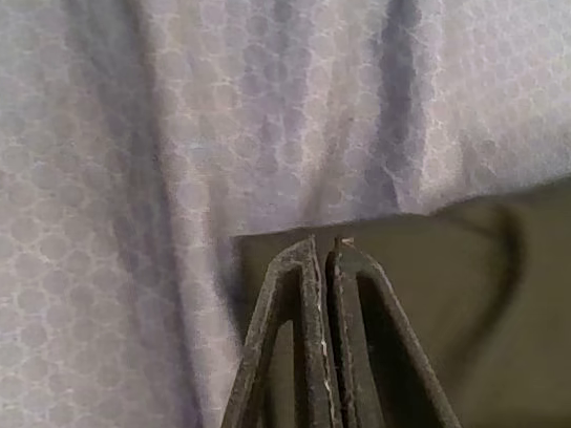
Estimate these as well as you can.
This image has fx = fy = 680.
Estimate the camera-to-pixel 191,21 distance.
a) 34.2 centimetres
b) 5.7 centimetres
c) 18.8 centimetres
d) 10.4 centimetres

c) 18.8 centimetres

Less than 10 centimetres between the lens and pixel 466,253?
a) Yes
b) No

b) No

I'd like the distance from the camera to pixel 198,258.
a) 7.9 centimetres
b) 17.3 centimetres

b) 17.3 centimetres

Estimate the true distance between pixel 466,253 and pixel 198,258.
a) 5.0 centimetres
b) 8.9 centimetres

b) 8.9 centimetres

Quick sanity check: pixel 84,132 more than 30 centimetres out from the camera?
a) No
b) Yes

a) No

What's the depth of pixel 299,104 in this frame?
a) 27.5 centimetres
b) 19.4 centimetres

b) 19.4 centimetres

